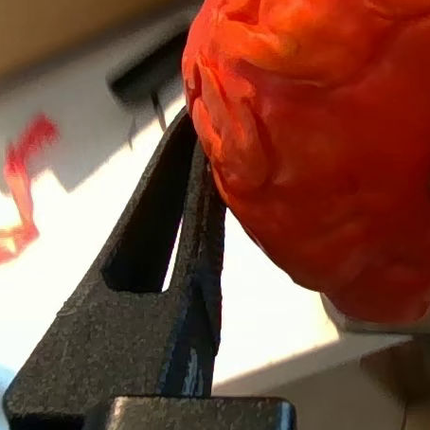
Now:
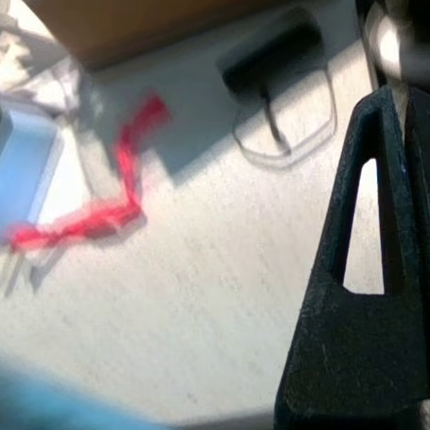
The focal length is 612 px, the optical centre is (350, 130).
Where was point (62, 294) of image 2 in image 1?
out of view
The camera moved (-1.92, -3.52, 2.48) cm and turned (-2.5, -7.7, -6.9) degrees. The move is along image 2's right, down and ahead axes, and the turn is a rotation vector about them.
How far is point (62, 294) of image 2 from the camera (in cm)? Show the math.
In image 1: out of view, so can't triangulate
Depth by eye ≈ 46.2 cm
